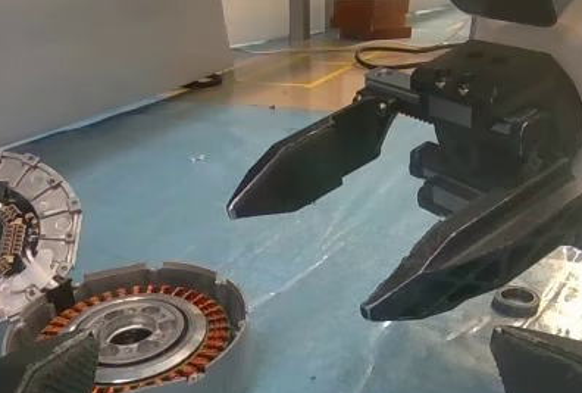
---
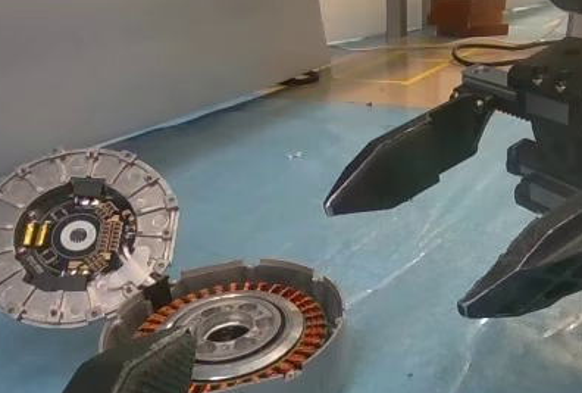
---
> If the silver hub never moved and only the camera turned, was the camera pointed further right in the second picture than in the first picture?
no
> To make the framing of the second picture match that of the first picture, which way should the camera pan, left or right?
right
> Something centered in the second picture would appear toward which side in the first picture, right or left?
left
